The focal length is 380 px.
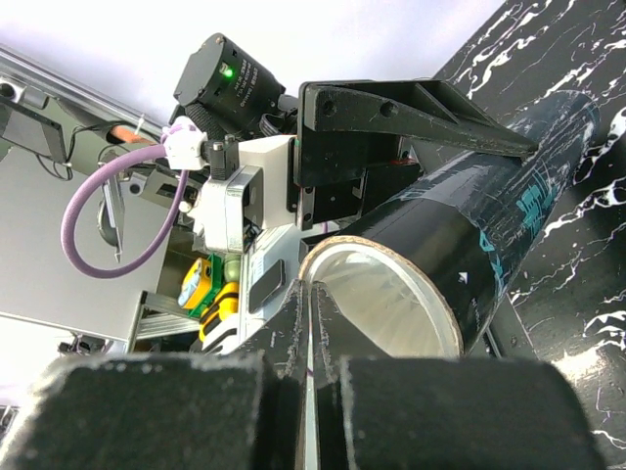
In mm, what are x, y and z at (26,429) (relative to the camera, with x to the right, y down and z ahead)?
(-23, 15, 30)

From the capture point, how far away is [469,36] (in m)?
0.623

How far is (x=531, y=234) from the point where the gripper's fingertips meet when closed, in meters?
0.107

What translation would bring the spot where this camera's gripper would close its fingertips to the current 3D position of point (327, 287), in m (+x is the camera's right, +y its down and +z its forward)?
(0.005, -0.002, -0.012)

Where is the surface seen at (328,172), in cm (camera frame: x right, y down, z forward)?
(0.7, -4.1, 23.9)

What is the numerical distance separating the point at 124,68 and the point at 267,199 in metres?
0.605

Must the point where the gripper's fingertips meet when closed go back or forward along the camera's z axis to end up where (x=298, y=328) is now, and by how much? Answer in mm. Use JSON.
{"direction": "back", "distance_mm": 54}

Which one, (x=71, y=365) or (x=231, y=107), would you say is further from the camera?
(x=231, y=107)

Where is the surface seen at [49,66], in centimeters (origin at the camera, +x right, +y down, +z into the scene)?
(-47.6, -30.7, 67.3)

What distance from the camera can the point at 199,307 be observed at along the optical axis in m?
2.219

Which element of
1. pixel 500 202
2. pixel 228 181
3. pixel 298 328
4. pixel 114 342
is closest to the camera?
pixel 298 328

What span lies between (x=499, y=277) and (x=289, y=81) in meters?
0.649

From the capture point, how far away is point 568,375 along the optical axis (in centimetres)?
33.8

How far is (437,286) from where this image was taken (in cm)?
11.5

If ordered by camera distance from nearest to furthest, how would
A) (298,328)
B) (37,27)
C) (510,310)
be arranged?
(298,328) → (510,310) → (37,27)

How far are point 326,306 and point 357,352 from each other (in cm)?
3.2

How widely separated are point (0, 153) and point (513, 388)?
289.1cm

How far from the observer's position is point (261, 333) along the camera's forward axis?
92 millimetres

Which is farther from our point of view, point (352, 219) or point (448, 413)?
point (352, 219)

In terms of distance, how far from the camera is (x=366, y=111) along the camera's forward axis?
0.677ft

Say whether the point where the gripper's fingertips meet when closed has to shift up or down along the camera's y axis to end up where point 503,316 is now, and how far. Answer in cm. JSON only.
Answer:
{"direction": "down", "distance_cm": 6.4}

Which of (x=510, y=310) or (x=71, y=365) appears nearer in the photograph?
(x=71, y=365)

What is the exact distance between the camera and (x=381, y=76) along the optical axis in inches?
27.40

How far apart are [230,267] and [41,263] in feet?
3.300

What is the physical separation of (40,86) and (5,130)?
126mm

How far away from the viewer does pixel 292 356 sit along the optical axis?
0.077 meters

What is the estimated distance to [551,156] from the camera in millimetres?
219
